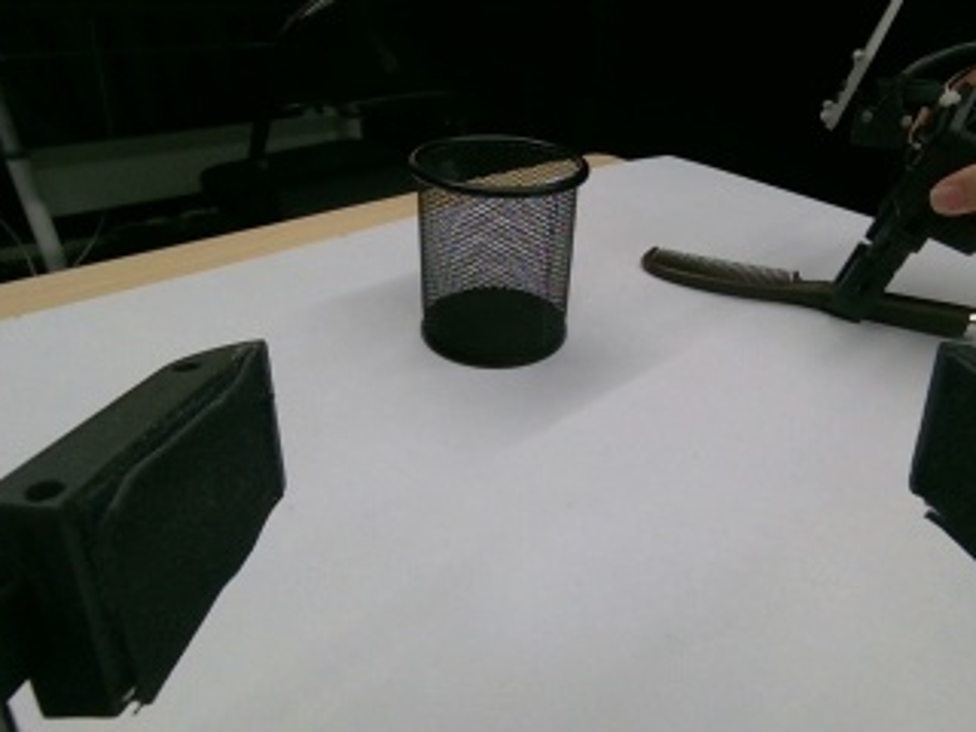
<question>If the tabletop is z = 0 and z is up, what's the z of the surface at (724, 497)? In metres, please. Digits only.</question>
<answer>0.000</answer>
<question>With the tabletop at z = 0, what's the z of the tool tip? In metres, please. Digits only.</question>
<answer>0.135</answer>
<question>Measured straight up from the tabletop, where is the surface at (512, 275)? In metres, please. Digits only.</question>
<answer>0.054</answer>
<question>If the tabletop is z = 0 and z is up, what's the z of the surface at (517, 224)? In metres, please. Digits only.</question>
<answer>0.081</answer>
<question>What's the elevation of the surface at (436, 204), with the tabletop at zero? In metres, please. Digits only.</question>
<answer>0.085</answer>
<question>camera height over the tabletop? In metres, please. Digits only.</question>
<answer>0.198</answer>
